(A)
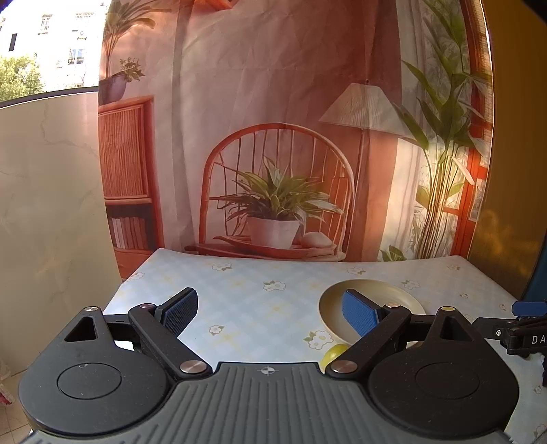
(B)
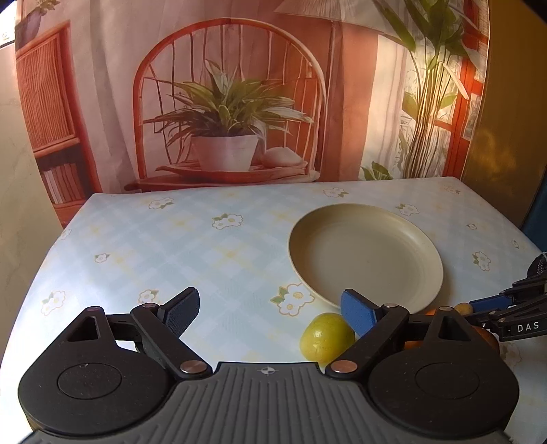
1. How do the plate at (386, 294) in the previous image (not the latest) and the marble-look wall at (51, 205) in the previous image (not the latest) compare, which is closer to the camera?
plate
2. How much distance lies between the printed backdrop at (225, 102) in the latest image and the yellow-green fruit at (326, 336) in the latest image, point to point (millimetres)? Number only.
452
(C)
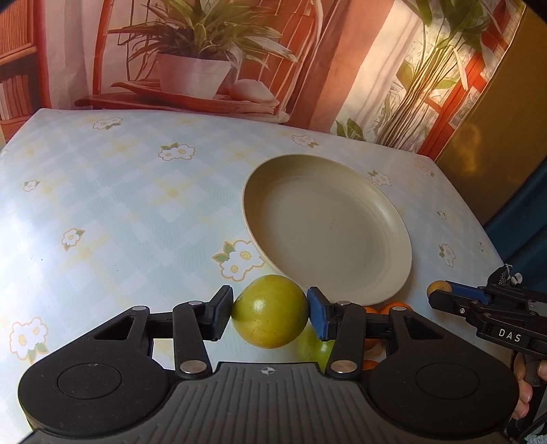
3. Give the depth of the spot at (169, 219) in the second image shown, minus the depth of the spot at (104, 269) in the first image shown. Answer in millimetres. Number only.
-485
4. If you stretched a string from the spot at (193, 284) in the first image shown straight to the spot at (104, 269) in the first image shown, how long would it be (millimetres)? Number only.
620
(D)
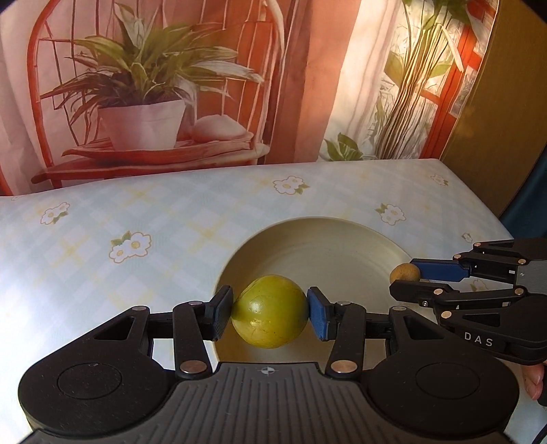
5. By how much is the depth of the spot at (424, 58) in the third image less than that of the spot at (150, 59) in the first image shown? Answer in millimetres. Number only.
115
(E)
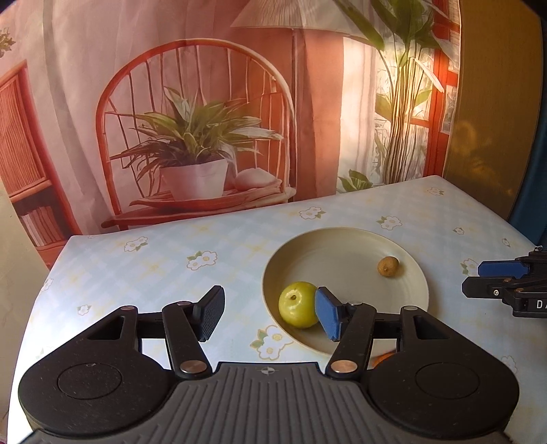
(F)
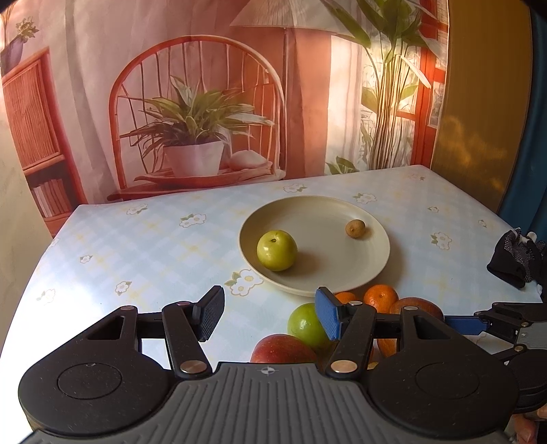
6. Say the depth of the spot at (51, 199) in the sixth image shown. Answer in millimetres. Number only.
508
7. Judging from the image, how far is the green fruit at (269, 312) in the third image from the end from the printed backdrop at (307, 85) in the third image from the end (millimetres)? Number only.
379
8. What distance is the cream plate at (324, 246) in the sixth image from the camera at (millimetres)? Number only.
338
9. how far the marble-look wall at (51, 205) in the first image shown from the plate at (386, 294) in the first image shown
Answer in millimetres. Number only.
1020
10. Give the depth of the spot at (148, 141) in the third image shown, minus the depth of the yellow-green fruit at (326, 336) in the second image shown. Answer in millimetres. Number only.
107
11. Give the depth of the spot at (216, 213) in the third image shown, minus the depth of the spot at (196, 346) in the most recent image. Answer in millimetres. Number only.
177
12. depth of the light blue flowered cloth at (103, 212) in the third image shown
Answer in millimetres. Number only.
210
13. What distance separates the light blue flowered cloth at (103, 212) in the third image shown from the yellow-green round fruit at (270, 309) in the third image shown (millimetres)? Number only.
191
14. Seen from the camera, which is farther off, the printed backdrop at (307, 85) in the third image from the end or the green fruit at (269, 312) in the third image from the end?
printed backdrop
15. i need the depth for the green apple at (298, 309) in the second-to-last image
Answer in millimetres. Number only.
234
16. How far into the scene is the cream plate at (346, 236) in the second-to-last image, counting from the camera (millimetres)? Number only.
345
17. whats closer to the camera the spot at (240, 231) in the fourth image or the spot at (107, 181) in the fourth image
spot at (240, 231) in the fourth image
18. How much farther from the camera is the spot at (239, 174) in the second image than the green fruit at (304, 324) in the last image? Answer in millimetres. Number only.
349
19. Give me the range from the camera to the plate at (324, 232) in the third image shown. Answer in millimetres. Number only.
266
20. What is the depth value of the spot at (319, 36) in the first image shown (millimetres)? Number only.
490
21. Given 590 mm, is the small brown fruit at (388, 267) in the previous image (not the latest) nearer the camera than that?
yes
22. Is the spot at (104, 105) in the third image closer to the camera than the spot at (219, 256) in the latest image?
no
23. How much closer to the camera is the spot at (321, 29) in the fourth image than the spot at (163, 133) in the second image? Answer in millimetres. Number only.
186
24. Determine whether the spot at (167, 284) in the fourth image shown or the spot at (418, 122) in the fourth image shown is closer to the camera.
spot at (167, 284) in the fourth image shown
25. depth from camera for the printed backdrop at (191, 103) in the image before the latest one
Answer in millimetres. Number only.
416
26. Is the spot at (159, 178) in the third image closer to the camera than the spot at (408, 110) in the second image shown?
yes
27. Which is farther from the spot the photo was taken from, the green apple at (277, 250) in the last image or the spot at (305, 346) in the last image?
green apple at (277, 250) in the last image
